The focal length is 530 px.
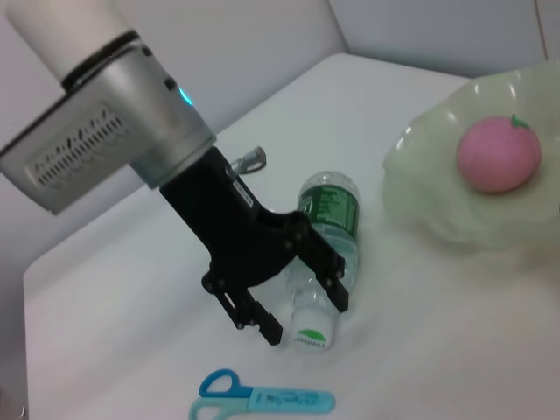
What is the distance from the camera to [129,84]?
28.2 centimetres

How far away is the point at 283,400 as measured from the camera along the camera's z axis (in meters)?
0.386

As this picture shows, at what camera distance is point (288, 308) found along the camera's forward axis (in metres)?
0.468

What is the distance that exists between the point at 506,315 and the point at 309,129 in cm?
40.8

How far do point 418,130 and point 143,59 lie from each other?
287 mm

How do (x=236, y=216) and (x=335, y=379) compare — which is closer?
(x=236, y=216)

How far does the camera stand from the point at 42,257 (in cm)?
78.6

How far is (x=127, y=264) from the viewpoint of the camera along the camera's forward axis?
658 millimetres

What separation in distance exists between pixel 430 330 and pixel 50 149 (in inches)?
10.92

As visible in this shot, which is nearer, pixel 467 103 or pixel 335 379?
pixel 335 379

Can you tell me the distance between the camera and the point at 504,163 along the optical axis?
423mm

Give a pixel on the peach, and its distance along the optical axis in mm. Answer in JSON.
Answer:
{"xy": [498, 152], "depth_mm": 423}

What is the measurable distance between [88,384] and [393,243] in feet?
1.047

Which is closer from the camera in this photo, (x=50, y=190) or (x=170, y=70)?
(x=50, y=190)

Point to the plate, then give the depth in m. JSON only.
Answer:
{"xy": [420, 192], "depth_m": 0.463}

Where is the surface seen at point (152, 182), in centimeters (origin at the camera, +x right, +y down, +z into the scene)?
(-7.9, -1.7, 31.4)

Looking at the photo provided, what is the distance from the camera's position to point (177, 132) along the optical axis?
0.300m

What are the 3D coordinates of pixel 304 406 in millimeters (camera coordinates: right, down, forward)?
(13, 138, 376)

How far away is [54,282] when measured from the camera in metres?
0.708
